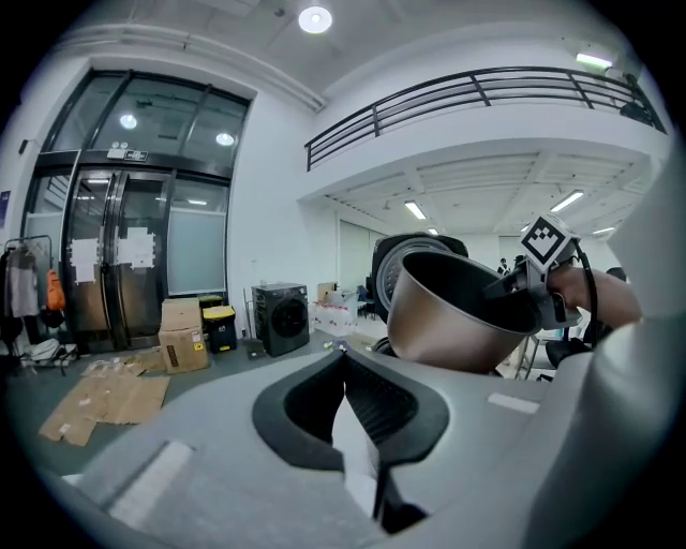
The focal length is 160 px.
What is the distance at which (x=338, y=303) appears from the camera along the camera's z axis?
10.613ft

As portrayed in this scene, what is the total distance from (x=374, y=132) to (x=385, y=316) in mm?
2674

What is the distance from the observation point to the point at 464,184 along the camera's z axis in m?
2.194

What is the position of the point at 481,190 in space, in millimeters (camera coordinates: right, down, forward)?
(2489, -1449, 2112)

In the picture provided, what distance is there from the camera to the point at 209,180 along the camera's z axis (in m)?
1.931

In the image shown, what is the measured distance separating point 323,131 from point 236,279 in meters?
3.149

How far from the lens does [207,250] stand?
206.3 centimetres

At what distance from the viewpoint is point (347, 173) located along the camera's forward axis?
209.0cm

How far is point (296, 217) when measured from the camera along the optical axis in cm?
289.6

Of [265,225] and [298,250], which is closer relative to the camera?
[265,225]

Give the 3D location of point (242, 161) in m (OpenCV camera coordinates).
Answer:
(-1.558, -1.782, 2.048)

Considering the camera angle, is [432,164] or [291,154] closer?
[432,164]

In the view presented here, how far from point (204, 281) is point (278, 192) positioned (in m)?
1.916

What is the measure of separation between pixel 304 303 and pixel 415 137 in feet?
8.164

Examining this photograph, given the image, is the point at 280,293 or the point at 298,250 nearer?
the point at 280,293

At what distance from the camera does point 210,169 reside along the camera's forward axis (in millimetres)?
1869

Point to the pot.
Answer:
[455, 315]

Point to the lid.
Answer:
(394,262)

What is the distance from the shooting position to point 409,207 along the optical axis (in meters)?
2.912
